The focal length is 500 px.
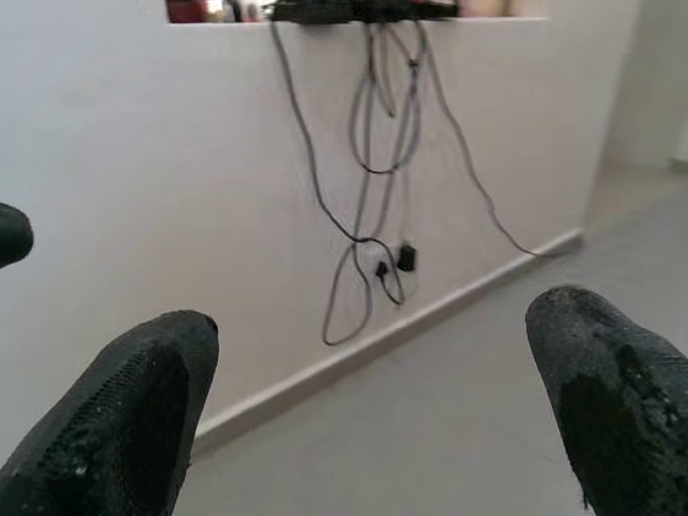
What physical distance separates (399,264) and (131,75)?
687mm

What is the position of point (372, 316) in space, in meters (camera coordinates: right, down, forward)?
(0.065, 0.135, 1.143)

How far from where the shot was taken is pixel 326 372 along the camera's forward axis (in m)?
1.094

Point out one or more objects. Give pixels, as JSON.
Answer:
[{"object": "wall cables", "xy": [367, 208]}]

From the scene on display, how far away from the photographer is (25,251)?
0.141 meters

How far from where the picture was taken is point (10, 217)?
0.135m

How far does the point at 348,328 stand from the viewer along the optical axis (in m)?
1.103

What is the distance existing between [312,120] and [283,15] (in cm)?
17.2

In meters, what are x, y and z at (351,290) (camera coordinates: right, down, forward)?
(0.016, 0.071, 1.070)

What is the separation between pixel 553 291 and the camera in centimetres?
10.1

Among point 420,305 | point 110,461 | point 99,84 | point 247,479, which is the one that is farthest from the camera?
point 420,305

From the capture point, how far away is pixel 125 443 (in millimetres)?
65

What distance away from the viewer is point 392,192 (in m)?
1.046

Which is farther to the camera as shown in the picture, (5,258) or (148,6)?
(148,6)

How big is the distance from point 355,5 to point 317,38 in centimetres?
8.4

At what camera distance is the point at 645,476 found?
2.60 inches

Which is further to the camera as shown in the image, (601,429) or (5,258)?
(5,258)

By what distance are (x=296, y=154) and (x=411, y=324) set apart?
1.861 feet
